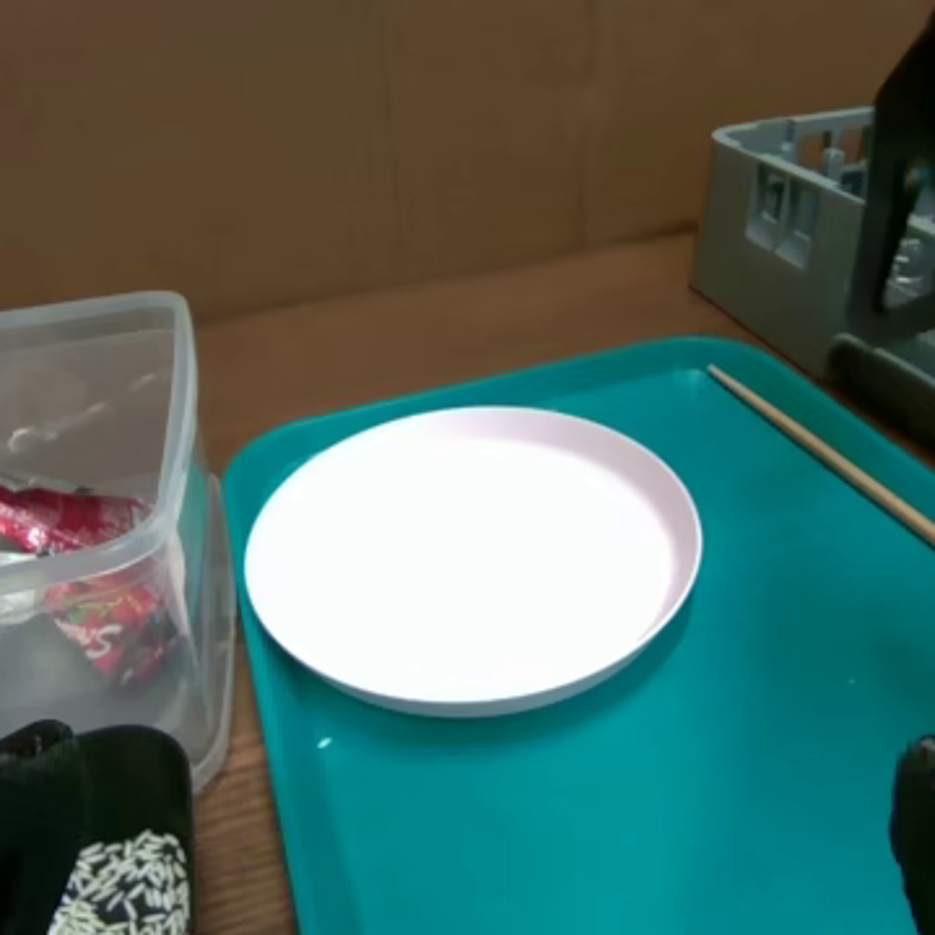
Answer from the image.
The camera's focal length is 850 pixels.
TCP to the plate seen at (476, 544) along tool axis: 25 centimeters.
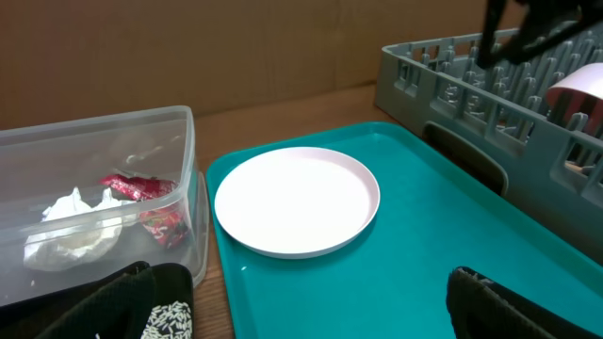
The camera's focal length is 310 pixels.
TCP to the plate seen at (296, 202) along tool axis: 24 centimeters.
